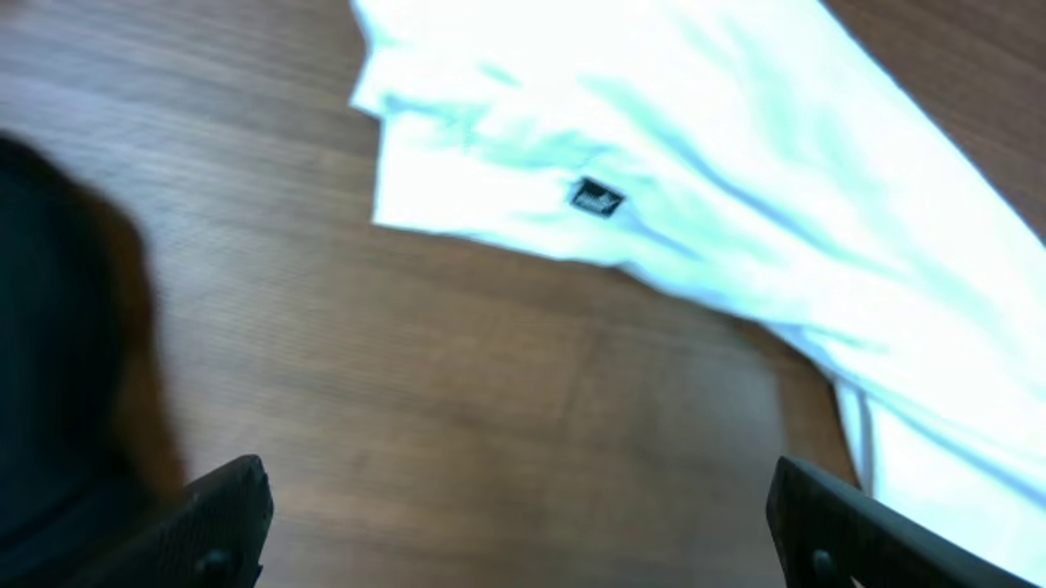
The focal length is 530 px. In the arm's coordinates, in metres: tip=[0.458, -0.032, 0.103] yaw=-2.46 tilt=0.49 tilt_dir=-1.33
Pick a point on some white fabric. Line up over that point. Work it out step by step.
White fabric: at (811, 218)
Going straight down, the gripper lands at: (455, 374)
Error right in the picture ≈ 0.129 m
Error up in the picture ≈ 0.062 m
Picture right, in the arm's axes = (cos(yaw), sin(yaw)) = (cos(-2.46), sin(-2.46)) = (-0.777, -0.630)
Picture up, in the arm's axes = (-sin(yaw), cos(yaw)) = (0.630, -0.777)
Move = error right · picture right + error up · picture up = 0.129 · (-0.777, -0.630) + 0.062 · (0.630, -0.777) = (-0.061, -0.129) m
Target = tip + move = (0.458, -0.032) + (-0.061, -0.129) = (0.397, -0.161) m
Distance to move = √((-0.061)² + (-0.129)²) = 0.143 m
Lined up before the move (within 0.02 m)? 0.143 ≥ 0.02, so no
